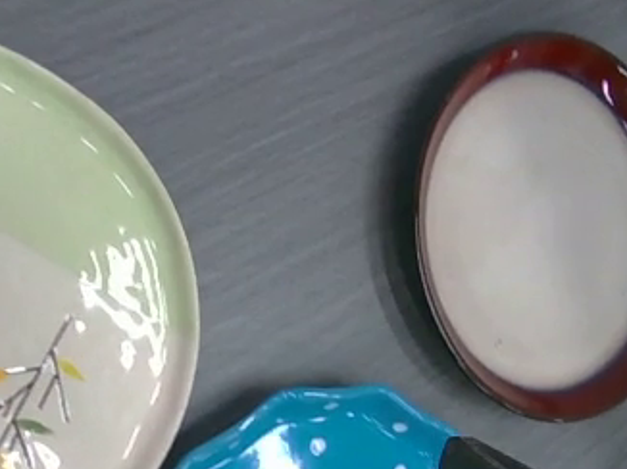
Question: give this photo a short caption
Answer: assorted dishes on a grey surface

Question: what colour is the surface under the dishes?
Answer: dark grey

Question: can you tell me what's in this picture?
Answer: three differently decorated dishes sit on a dark grey surface, each partly cut off by the edge of the photo.

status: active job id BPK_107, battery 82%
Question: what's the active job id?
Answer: the active job id is BPK_107.

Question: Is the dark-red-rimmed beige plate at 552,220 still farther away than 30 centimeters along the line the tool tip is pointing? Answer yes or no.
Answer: No

